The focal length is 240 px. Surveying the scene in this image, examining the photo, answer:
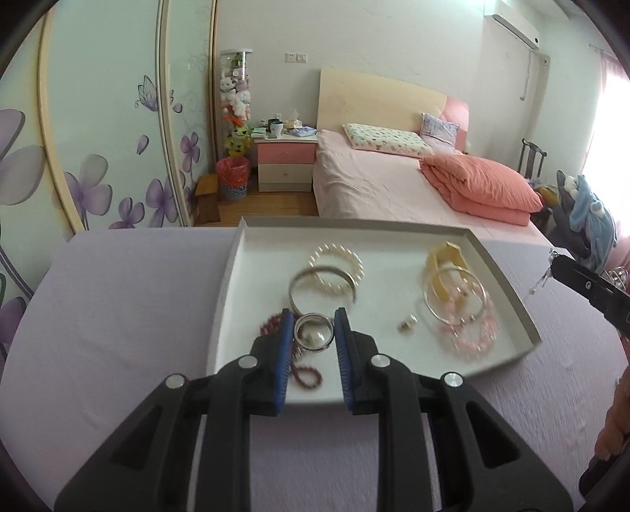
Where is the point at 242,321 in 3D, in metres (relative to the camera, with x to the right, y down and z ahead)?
(-0.066, 0.059, 0.211)

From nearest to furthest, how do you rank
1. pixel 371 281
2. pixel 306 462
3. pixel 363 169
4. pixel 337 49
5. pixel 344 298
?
pixel 306 462, pixel 344 298, pixel 371 281, pixel 363 169, pixel 337 49

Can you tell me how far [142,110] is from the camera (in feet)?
2.46

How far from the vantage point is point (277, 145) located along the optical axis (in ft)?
5.39

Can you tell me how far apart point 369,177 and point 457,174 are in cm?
48.2

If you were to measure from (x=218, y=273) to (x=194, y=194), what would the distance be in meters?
1.55

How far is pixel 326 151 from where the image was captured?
4.950 ft

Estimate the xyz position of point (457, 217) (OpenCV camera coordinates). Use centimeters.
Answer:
(71.2, -19.5, 104.2)

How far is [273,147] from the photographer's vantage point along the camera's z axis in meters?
1.65

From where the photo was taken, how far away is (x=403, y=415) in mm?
53

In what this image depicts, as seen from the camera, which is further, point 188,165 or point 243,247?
point 188,165

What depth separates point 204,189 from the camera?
147.9cm

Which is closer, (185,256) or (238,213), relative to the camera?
(185,256)

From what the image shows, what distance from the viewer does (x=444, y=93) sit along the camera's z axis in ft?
5.43

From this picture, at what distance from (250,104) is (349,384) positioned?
2143 millimetres

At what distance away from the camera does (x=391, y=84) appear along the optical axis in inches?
62.70

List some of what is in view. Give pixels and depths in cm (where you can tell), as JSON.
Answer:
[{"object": "pearl bracelet", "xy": [360, 263]}, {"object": "small earring", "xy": [407, 325], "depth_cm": 21.5}, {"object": "yellow bangle", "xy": [445, 258]}, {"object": "thin hoop", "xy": [454, 295]}, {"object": "silver bangle", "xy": [303, 282]}, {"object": "white tray", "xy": [232, 276], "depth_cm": 22.9}]

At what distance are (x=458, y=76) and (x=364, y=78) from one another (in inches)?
39.76
